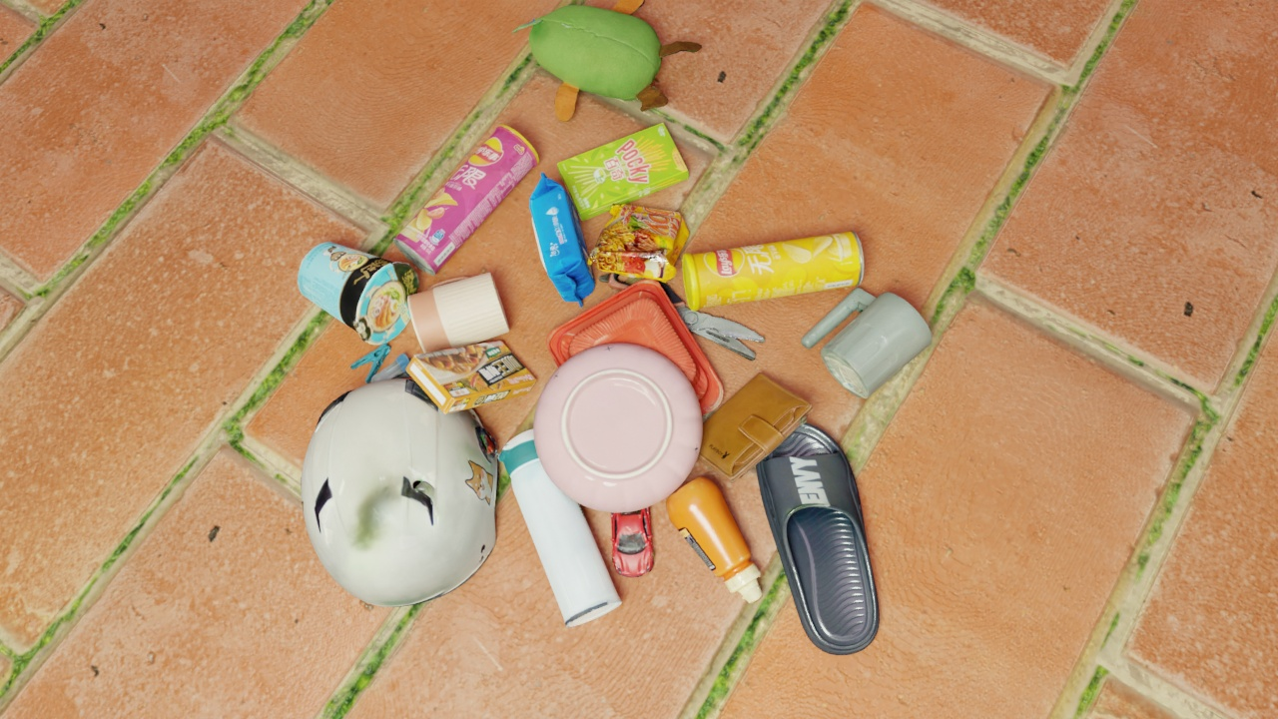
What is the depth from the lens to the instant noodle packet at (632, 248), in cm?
115.2
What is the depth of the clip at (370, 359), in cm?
115.6
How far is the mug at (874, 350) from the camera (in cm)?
109.7
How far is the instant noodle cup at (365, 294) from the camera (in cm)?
114.7
